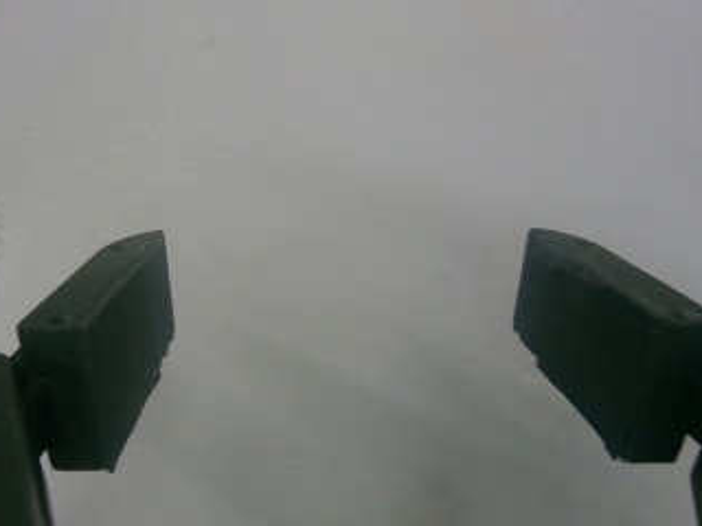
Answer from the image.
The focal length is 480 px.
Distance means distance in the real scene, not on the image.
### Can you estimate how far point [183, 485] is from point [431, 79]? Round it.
7in

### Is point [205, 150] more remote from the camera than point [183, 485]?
yes

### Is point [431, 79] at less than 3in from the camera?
no

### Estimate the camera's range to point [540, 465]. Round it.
Roughly 5in from the viewpoint.

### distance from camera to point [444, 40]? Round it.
Roughly 8in.

